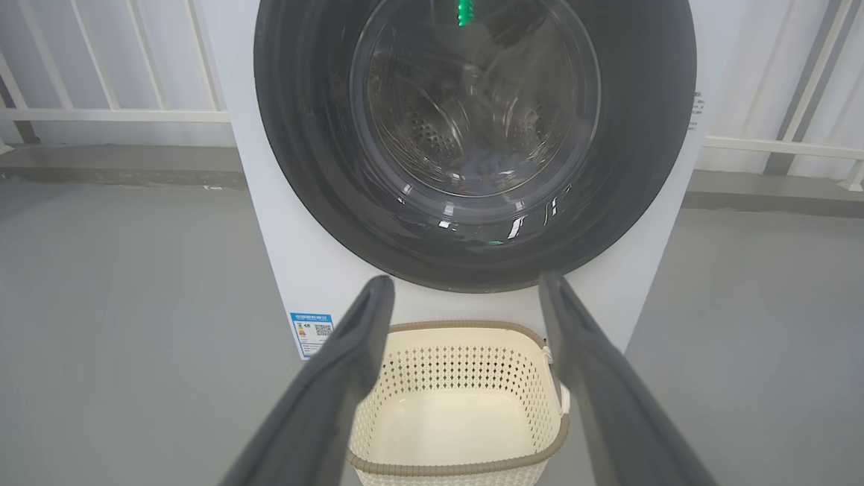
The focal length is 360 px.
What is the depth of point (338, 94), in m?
0.404
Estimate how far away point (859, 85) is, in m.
1.080
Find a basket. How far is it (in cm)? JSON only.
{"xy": [462, 417], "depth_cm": 55.7}
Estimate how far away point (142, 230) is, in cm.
88.0
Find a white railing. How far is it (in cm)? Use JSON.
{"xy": [174, 113], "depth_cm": 98.9}
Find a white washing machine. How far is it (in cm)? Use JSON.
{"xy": [468, 97], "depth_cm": 44.4}
